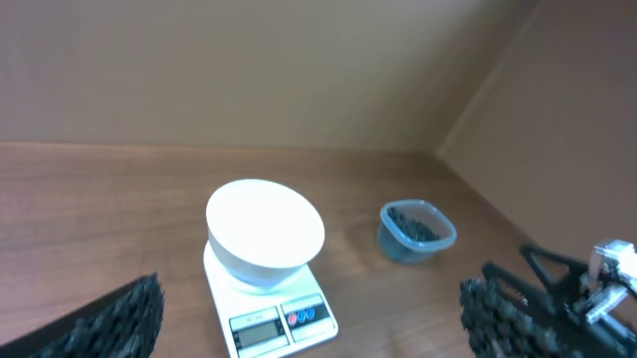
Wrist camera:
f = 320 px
### Estimate the distance from the camera to the spot at pixel x=580, y=35.
Estimated at 81.2cm.

### How far from the camera would you say the spot at pixel x=429, y=130 is?
About 106.2cm from the camera.

### I'd like the distance from the camera to the spot at pixel x=565, y=145.
83.8cm or so.

### Guess how far the spot at pixel x=450, y=247 is from the lens.
Looks like 73.3cm.

### Judging from the image, how far is the spot at pixel x=292, y=248 from the spot at pixel x=429, y=130?
76.4cm or so.

### Judging from the image, how far is the spot at pixel x=610, y=235 from the spot at pixel x=50, y=129?
Around 119.6cm, point to point.

